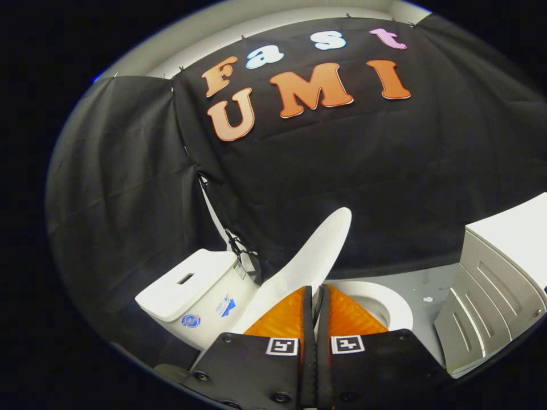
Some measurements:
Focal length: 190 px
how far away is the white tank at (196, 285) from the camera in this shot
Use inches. Approx. 15.7in
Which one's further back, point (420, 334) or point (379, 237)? Point (379, 237)
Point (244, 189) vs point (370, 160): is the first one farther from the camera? Yes
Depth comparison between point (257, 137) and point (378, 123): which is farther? Point (257, 137)
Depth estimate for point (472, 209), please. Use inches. Approx. 24.4in
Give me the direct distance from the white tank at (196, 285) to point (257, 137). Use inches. Approx. 36.9in
